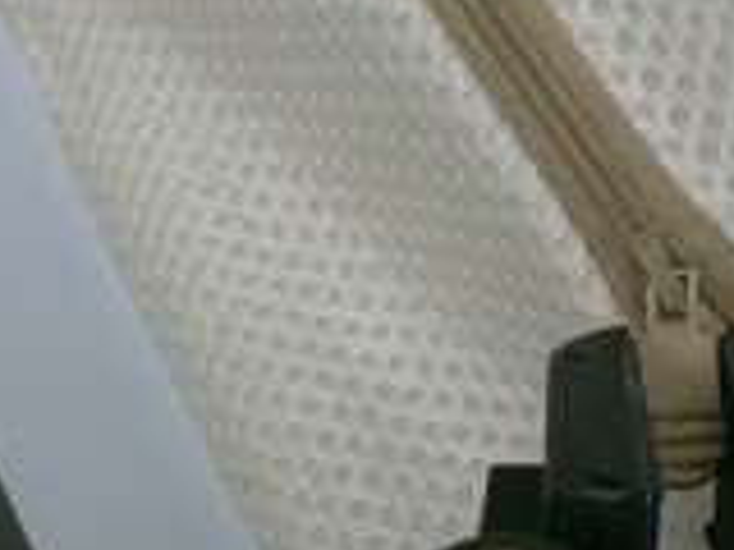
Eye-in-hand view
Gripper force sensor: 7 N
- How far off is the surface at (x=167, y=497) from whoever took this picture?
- roughly 0.147 meters
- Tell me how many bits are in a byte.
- Eight bits.
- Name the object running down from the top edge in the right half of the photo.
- It is a beige zipper.
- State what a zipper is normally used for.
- Opening and closing fabric items.
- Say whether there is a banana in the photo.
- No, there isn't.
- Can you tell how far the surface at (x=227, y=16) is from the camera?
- roughly 0.141 meters
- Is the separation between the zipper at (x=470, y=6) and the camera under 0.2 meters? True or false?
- true
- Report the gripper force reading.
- 7 N
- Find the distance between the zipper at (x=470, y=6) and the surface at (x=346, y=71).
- roughly 0.018 meters
